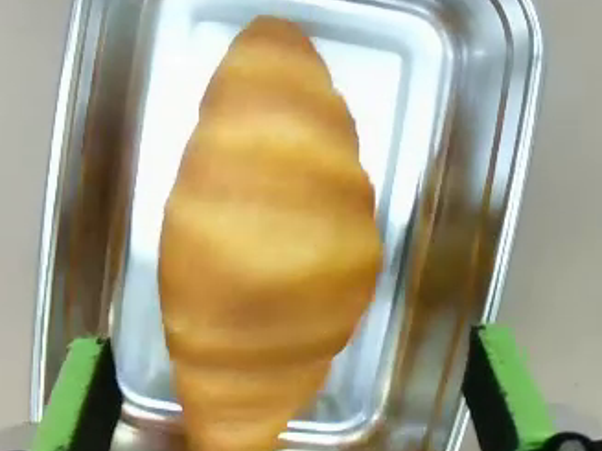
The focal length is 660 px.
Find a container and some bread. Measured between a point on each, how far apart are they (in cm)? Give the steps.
Container: at (89, 65), depth ≈ 17.2 cm
Bread: at (267, 238), depth ≈ 17.2 cm
Gap across the image ≈ 6.6 cm
Depth gap = 17.2 − 17.2 = 0.0 cm
Total distance = √(gap across the image² + depth gap²) = √(6.6² + 0.0²) = 6.6 cm
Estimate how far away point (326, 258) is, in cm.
17.4
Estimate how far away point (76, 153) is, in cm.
17.7
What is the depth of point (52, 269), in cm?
17.4
